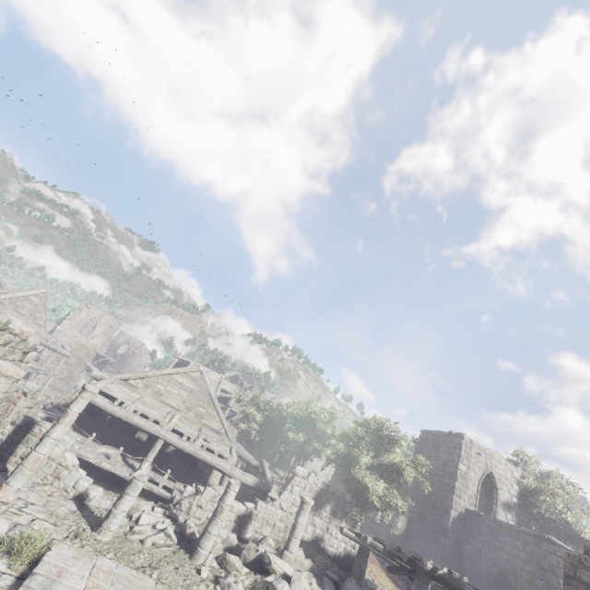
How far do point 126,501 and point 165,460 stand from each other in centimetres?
713

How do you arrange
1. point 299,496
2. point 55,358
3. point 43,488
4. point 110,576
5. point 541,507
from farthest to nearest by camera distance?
point 55,358, point 541,507, point 299,496, point 43,488, point 110,576

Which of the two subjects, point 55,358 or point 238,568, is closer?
point 238,568

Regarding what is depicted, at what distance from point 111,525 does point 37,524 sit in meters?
2.16

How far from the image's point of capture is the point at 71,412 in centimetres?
1095

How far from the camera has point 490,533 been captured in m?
17.9

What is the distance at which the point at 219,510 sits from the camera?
1164 centimetres

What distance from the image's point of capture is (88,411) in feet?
55.3

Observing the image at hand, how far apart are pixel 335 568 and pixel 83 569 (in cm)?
1124

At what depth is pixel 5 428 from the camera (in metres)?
12.1

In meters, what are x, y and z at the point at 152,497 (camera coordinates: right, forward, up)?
(-7.60, 15.73, -10.79)

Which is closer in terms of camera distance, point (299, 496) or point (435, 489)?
point (299, 496)

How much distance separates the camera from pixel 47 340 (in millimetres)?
28938

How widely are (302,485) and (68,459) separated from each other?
11007mm

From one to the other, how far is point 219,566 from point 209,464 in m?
5.60

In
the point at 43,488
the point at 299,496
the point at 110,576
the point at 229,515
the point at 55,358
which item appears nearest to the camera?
the point at 110,576

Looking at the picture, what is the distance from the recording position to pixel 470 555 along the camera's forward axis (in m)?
18.2

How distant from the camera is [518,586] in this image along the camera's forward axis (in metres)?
15.5

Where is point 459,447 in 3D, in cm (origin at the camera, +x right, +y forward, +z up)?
(1204, 2158, -1116)

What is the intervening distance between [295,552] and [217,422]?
892 cm

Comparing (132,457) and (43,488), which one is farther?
(132,457)

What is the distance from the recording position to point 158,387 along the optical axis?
1883cm

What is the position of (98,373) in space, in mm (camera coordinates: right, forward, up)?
(-14480, 21703, -5799)
